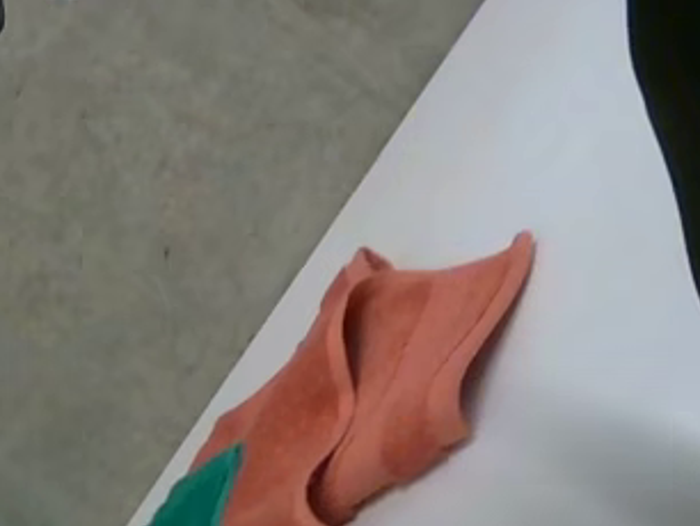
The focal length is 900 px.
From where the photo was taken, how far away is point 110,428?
0.706 m

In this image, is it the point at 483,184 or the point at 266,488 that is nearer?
the point at 266,488

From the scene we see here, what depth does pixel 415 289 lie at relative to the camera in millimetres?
504

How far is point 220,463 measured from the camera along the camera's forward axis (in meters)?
0.496

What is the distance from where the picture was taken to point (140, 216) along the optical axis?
0.692 m

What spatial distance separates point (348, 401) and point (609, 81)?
8.57 inches

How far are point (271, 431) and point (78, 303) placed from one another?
26.3 centimetres

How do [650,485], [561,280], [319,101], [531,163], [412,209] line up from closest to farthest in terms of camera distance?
[650,485] → [561,280] → [531,163] → [412,209] → [319,101]

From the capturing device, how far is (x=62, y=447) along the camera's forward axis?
694 millimetres

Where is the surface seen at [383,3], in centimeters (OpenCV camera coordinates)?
(2.4, -20.7, 73.7)

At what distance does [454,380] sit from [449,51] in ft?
1.399

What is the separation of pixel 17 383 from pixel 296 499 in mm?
350

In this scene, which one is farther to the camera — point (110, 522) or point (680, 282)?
point (110, 522)

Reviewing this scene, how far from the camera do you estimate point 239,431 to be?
21.56 inches

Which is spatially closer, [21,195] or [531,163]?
[531,163]

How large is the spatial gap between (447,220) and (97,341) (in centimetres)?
30.4

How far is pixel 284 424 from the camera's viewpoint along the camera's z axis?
489mm

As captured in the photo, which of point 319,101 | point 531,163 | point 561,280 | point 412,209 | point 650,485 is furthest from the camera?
point 319,101

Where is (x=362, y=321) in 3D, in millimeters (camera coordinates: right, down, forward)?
(6, 34, 517)

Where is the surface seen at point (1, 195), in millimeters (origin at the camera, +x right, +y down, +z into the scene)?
(-263, -51, 653)

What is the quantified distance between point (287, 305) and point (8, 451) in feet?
0.824

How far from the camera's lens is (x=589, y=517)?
1.056ft

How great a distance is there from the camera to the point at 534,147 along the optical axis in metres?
0.523
